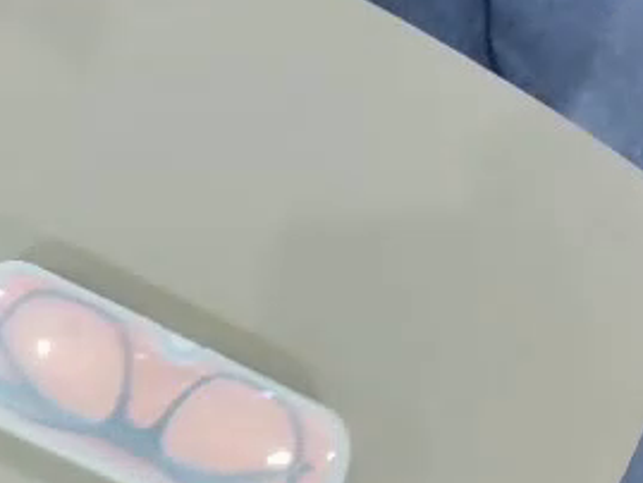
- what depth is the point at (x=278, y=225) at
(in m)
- 0.351 meters
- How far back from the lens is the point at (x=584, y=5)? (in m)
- 1.360 meters
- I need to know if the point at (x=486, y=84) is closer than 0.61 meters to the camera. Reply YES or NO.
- YES
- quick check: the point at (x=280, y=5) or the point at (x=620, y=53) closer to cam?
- The point at (x=280, y=5)
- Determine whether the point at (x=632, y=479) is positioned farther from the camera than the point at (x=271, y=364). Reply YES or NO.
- YES
